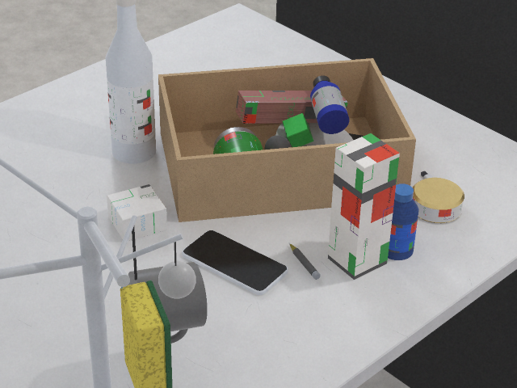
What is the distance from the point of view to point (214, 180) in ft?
5.740

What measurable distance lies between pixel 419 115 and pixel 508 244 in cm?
38.3

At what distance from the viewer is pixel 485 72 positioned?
2.143m

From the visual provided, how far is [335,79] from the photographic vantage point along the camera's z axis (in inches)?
78.03

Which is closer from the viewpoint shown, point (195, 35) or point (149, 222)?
point (149, 222)

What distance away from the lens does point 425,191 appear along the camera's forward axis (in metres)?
1.805

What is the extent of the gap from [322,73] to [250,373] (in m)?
0.650

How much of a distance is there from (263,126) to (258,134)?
28 mm

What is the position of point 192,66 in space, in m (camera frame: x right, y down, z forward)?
(-0.128, -0.247, 2.181)

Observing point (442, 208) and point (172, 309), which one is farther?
point (442, 208)

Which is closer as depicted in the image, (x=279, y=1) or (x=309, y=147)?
(x=309, y=147)

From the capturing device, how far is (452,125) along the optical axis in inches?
79.88

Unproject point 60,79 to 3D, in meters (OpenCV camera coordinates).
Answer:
(-0.375, -0.217, 2.132)

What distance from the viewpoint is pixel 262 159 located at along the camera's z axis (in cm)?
174.2

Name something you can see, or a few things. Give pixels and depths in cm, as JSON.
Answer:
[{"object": "cube", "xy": [297, 131], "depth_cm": 186.5}, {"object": "can", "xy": [438, 200], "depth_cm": 178.8}]

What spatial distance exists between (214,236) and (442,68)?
0.715 m

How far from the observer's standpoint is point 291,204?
1.806 metres

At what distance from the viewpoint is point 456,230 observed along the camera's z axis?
5.846ft
